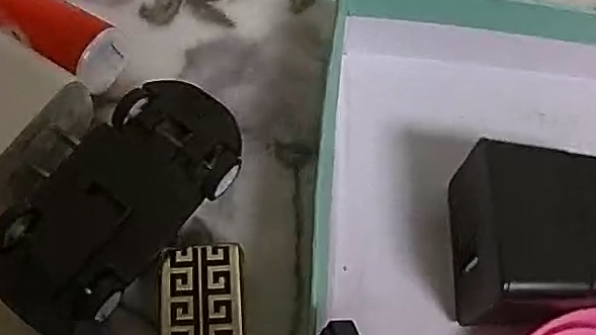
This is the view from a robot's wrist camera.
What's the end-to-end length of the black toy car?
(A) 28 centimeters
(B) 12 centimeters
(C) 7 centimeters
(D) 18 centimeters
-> (C) 7 centimeters
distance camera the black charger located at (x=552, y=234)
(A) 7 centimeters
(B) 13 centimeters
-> (B) 13 centimeters
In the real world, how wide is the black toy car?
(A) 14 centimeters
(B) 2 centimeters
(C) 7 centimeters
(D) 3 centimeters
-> (D) 3 centimeters
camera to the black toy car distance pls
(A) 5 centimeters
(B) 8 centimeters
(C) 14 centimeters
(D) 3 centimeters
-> (C) 14 centimeters
